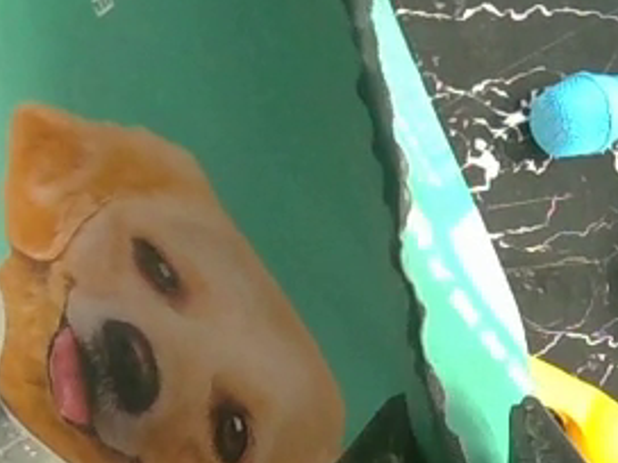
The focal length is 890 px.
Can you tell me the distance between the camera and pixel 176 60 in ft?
0.479

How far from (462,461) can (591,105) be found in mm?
428

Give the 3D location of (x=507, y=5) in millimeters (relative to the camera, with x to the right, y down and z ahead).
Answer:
(121, -138, 541)

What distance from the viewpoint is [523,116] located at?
0.539 m

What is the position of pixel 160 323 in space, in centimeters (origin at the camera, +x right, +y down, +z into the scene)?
(-2.9, 1.9, 18.5)

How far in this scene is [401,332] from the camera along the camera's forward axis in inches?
4.92

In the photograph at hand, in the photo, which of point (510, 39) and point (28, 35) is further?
point (510, 39)

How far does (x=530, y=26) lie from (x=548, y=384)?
8.73 inches

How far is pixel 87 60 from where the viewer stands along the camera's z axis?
0.544ft

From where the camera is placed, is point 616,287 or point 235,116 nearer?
point 235,116

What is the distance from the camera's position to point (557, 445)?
11.2cm

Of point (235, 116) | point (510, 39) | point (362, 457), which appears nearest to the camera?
point (362, 457)

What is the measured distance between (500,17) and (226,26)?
17.25 inches

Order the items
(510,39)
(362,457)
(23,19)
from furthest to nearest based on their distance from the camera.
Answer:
(510,39) → (23,19) → (362,457)

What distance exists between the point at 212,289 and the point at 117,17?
49 mm

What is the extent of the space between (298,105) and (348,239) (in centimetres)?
2.0

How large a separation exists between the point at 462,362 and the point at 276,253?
0.130ft

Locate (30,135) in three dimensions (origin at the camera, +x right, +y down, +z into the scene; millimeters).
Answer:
(-54, -19, 191)

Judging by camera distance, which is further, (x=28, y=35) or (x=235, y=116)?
(x=28, y=35)

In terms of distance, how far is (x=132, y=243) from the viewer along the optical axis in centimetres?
18.1

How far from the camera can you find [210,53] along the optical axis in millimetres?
139

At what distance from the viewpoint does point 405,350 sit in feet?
0.411

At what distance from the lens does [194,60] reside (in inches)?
5.60
